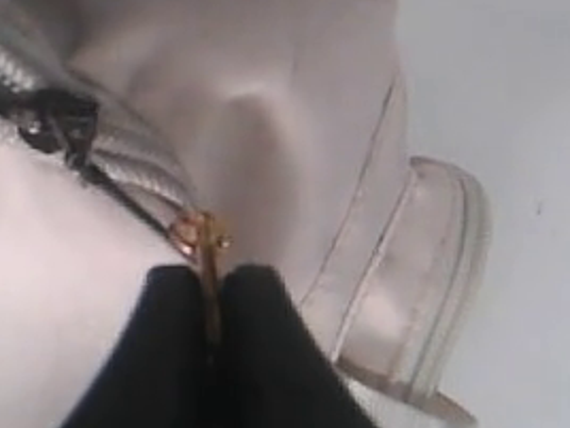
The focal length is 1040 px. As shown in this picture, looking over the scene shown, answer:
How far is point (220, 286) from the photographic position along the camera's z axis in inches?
4.35

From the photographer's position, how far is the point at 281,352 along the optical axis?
96mm

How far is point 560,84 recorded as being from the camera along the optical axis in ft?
1.235

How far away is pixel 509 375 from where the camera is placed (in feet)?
1.203

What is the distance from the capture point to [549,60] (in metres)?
0.377

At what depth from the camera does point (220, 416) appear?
9.9cm

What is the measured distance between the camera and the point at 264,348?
9.7cm

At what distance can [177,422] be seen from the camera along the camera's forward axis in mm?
86
